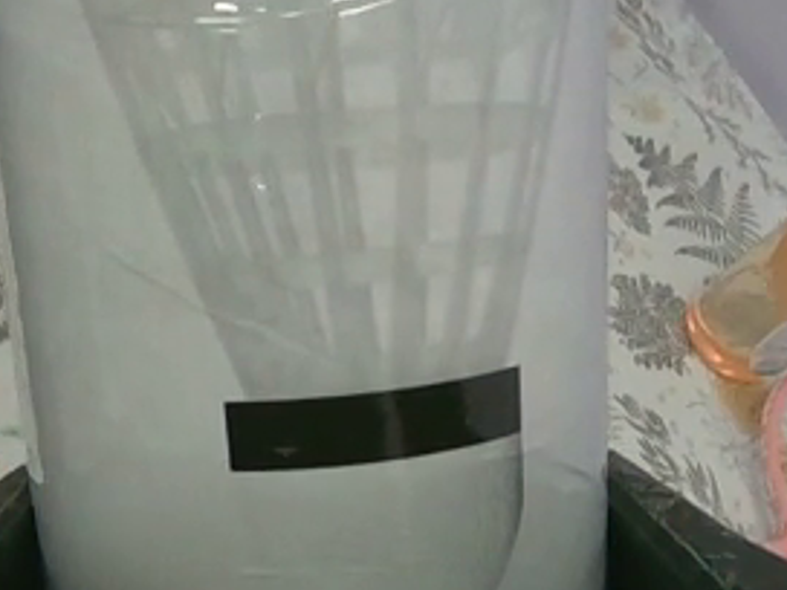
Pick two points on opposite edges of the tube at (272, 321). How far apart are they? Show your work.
Actual span ≈ 5.5 cm
Edge pixels: (13, 321), (603, 321)
Span in pixels = 603 - 13 = 590 px
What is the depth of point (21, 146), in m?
0.095
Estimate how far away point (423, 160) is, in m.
0.090
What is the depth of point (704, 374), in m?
0.560
